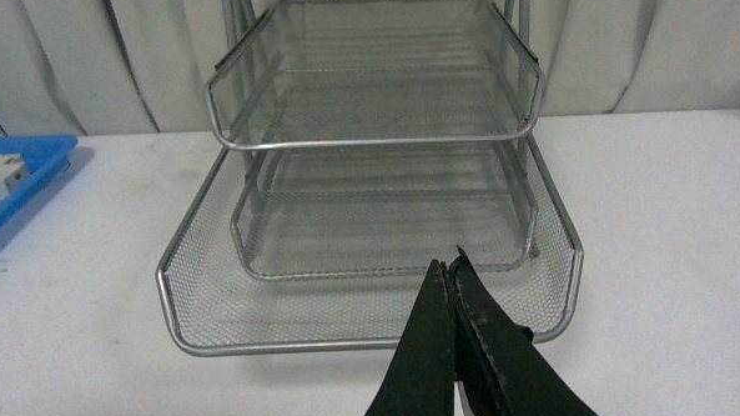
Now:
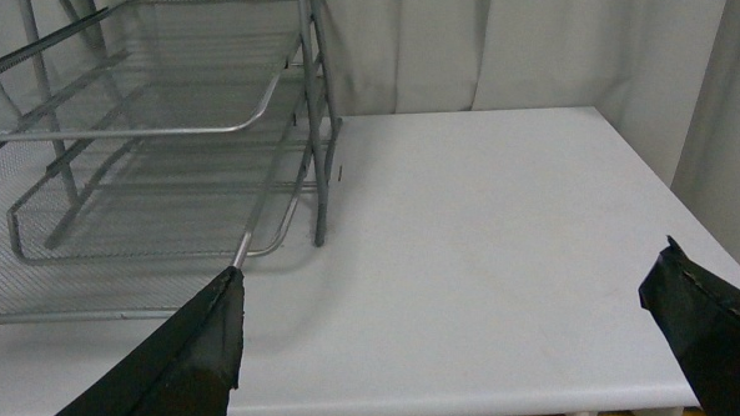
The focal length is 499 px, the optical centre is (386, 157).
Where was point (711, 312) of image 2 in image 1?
on the gripper
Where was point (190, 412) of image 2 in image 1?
on the gripper
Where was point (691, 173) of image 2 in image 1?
hidden
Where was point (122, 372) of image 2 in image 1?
on the gripper
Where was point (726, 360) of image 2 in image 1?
on the gripper
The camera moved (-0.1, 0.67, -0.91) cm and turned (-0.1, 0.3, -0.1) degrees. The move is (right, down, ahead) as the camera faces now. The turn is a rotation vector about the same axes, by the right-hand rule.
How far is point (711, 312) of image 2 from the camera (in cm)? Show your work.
In image 1: it moves with the camera, so can't triangulate
Estimated depth: about 8.2 cm
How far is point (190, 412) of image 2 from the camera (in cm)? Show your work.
In image 1: it moves with the camera, so can't triangulate
Estimated depth: about 7.7 cm
